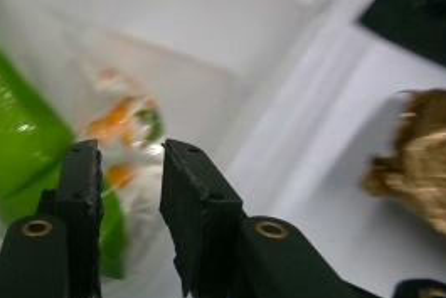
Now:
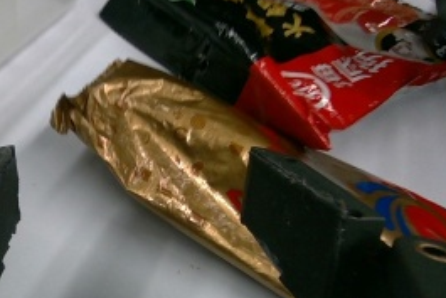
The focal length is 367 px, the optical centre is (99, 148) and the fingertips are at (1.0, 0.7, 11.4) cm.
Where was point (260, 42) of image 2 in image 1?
out of view
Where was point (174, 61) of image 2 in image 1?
out of view
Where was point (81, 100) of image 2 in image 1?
[398, 160]
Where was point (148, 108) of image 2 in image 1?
out of view
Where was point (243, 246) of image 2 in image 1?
out of view
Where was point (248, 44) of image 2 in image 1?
out of view
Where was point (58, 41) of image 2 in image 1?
[315, 64]
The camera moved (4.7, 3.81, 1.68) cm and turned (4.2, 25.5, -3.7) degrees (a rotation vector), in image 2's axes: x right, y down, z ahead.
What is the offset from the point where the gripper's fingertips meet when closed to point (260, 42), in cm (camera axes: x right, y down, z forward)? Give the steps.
Match in image 1: out of view, so can't triangulate
Depth by eye: about 18.5 cm
Right of the camera = (x - centre x) * depth / focal length = (260 - 99) * 18.5 / 367 = 8.1 cm
Down from the camera = (y - centre y) * depth / focal length = (42 - 148) * 18.5 / 367 = -5.3 cm
Offset = (right, down, depth) - fingertips = (8.1, -5.3, 18.5) - (1.0, 0.7, 11.4) = (7.1, -6.0, 7.1) cm
Would closing now pinch that exact spot? no
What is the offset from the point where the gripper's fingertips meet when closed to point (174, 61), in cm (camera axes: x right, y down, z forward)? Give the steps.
Match in image 1: out of view, so can't triangulate
Depth by eye: about 21.1 cm
Right of the camera = (x - centre x) * depth / focal length = (174 - 99) * 21.1 / 367 = 4.3 cm
Down from the camera = (y - centre y) * depth / focal length = (61 - 148) * 21.1 / 367 = -5.0 cm
Offset = (right, down, depth) - fingertips = (4.3, -5.0, 21.1) - (1.0, 0.7, 11.4) = (3.3, -5.7, 9.7) cm
Would closing now pinch that exact spot? no
